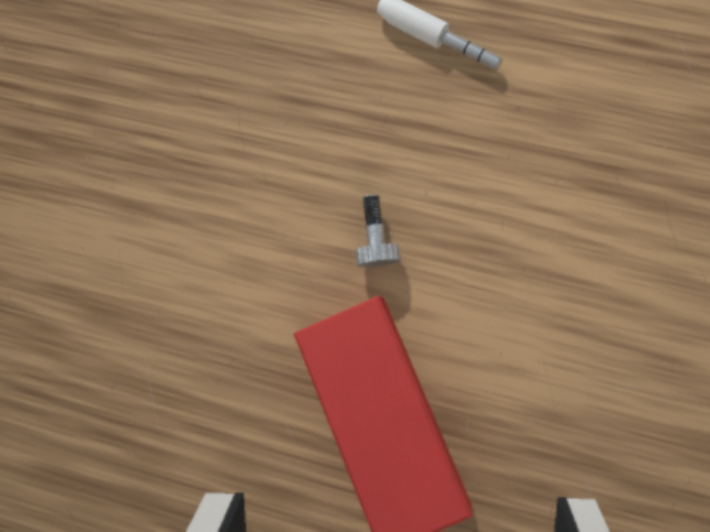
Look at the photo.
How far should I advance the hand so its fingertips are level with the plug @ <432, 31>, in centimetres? About 16.8cm, forward only.
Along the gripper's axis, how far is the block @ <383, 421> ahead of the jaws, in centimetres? 9.4cm from the fingertips.
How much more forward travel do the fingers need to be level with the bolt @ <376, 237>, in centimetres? 13.1cm from the fingertips.
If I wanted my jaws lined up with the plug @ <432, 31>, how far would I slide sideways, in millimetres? That's 13mm to the right.
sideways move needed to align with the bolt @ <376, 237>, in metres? 0.012m to the left to line up with the bolt @ <376, 237>.
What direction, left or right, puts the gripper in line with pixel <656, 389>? From what I can see, right.
